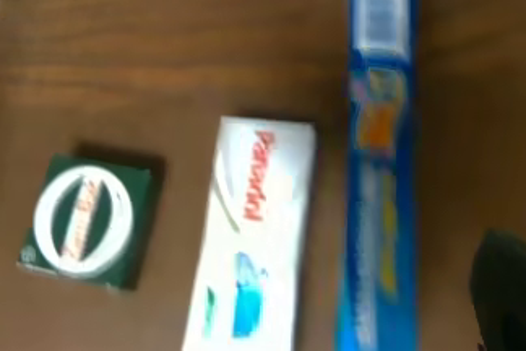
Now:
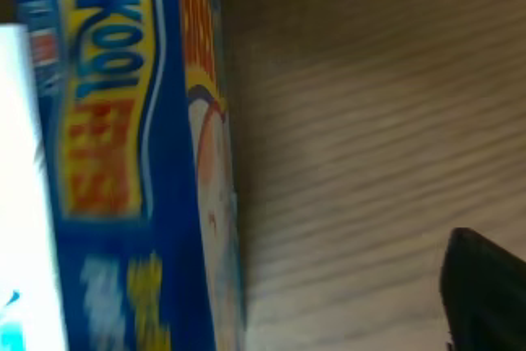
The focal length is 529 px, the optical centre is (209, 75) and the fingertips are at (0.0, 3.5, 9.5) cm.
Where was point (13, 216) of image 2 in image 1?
[273, 225]
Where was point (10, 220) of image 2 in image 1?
[271, 226]
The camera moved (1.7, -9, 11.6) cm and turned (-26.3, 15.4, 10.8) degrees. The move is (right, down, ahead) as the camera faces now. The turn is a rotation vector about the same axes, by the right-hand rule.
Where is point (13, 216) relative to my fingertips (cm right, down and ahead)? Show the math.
Same point in image 1: (273, 225)
Lens distortion: small
With the camera's turn undone = (273, 225) rotated by (26.3, -15.4, -10.8) degrees = (132, -24)
Disparity in y = -24 - 216 = -240 px
Pixels from centre = -24 - 75 = -99 px
Depth = (focal length · move down - pixels from centre · move ahead) / disparity = (529 · (-9) - (-99) · 11.6) / (-240) = (-4761 - (-1148.4)) / (-240) = -3612.6 / (-240) = 15.1 cm
Right of the camera = (x - centre x) · depth / focal length = (13 - 209) · 15.1 / 529 = -5.6 cm
Down from the camera = (y - centre y) · depth / focal length = (216 - 75) · 15.1 / 529 = 4.0 cm
Offset = (right, down, depth) - fingertips = (-5.6, 4.0, 15.1) - (0.0, 3.5, 9.5) = (-5.6, 0.5, 5.6) cm
Between the fingers? no
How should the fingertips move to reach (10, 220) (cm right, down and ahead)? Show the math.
Same point in image 1: (271, 226)
Lens distortion: small
With the camera's turn undone = (271, 226) rotated by (26.3, -15.4, -10.8) degrees = (130, -22)
Disparity in y = -22 - 220 = -242 px
Pixels from centre = -22 - 75 = -97 px
Depth = (focal length · move down - pixels from centre · move ahead) / disparity = (529 · (-9) - (-97) · 11.6) / (-242) = (-4761 - (-1125.2)) / (-242) = -3635.8 / (-242) = 15.0 cm
Right of the camera = (x - centre x) · depth / focal length = (10 - 209) · 15.0 / 529 = -5.6 cm
Down from the camera = (y - centre y) · depth / focal length = (220 - 75) · 15.0 / 529 = 4.1 cm
Offset = (right, down, depth) - fingertips = (-5.6, 4.1, 15.0) - (0.0, 3.5, 9.5) = (-5.6, 0.6, 5.5) cm
Between the fingers? no
